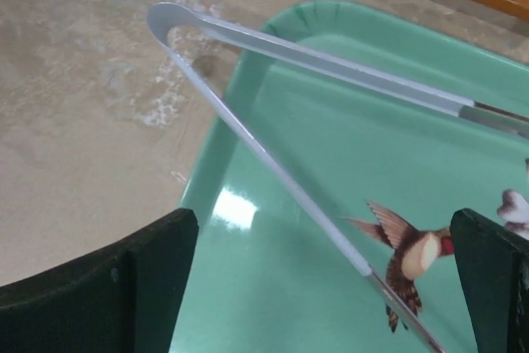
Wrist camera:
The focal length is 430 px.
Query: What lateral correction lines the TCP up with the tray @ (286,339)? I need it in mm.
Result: 19 to the left
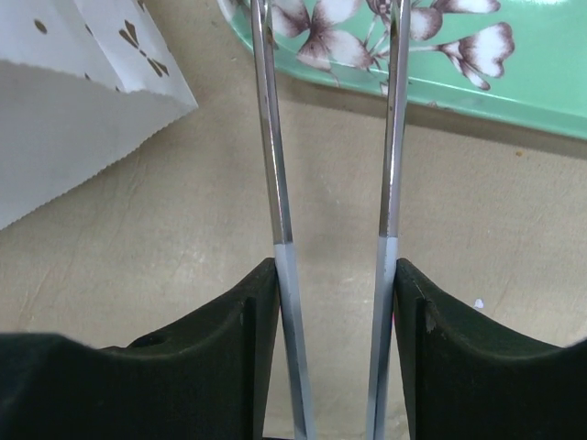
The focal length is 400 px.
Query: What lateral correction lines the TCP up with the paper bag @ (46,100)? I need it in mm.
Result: 120 to the left
